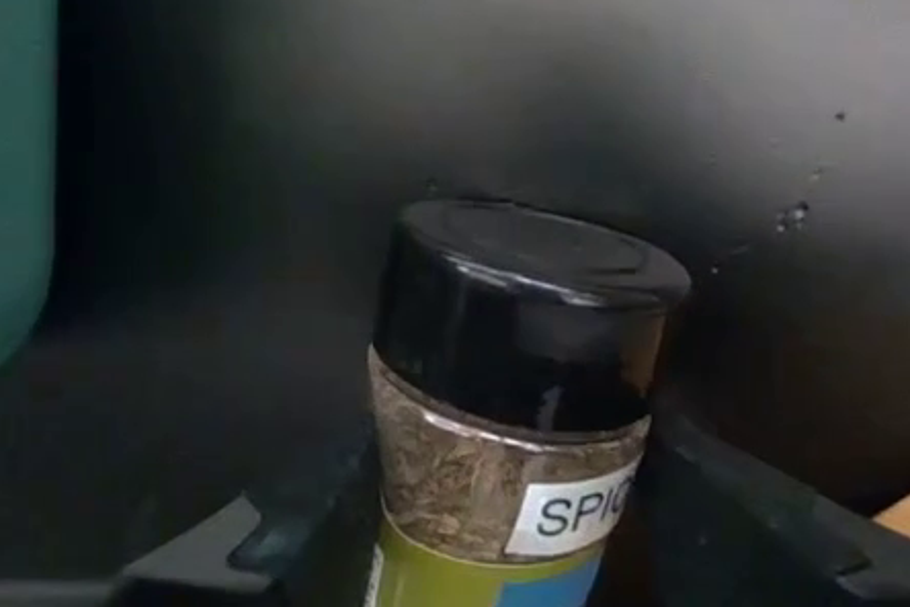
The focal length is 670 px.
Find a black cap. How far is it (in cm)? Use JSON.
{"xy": [521, 329], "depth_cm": 8.0}
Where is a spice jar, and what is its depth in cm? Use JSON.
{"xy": [507, 427], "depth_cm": 8.4}
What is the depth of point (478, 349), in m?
0.083
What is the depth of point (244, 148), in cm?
12.9
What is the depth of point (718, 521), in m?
0.083
